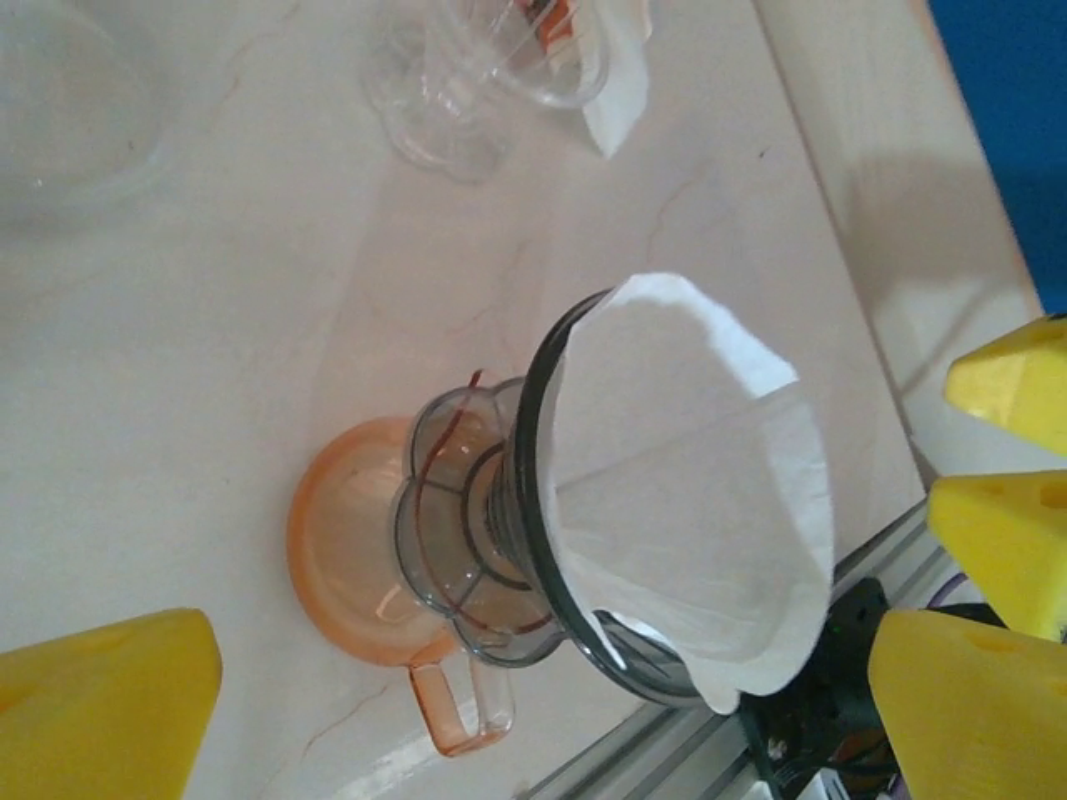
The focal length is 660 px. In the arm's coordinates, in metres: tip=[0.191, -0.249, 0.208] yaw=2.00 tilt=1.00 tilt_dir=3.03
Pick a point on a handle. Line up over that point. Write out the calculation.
Handle: at (494, 700)
Going straight down, the gripper lands at: (214, 647)
Gap right in the image ~ 0.123 m
Gap up in the image ~ -0.023 m
Image right, in the arm's axes = (cos(yaw), sin(yaw)) = (cos(2.00), sin(2.00)) = (-0.416, 0.909)
Image up, in the arm's axes = (-sin(yaw), cos(yaw)) = (-0.909, -0.416)
Move = gap right * image right + gap up * image up = 0.123 * (-0.416, 0.909) + (-0.023) * (-0.909, -0.416) = (-0.030, 0.121) m
New position = tip + move = (0.191, -0.249) + (-0.030, 0.121) = (0.161, -0.128) m
Distance to move = sqrt((-0.030)**2 + 0.121**2) = 0.125 m
Lined up before the move (within 0.02 m)? 0.125 >= 0.02, so no
